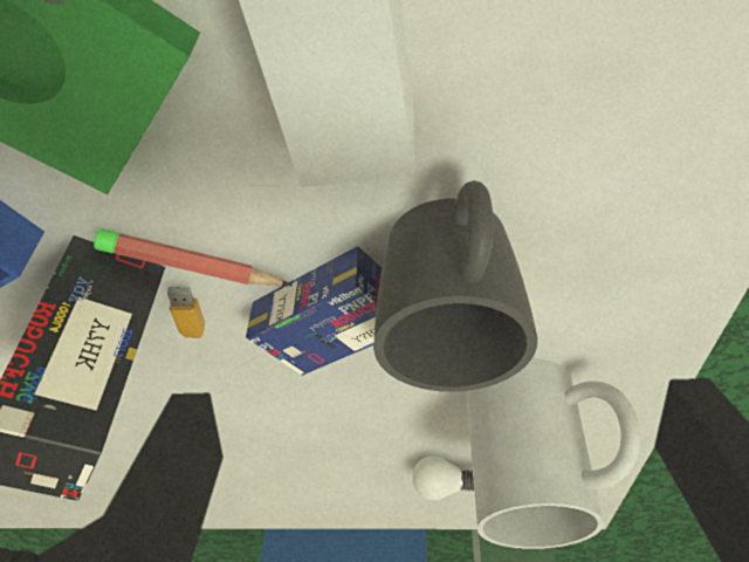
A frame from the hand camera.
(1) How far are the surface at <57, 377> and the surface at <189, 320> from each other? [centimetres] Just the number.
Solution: 9
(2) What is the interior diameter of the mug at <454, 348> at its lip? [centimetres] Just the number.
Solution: 6
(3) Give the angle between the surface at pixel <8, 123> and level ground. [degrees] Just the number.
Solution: 0
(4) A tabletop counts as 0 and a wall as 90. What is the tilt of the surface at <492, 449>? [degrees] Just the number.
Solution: 90
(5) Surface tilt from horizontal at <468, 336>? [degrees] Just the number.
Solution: 85
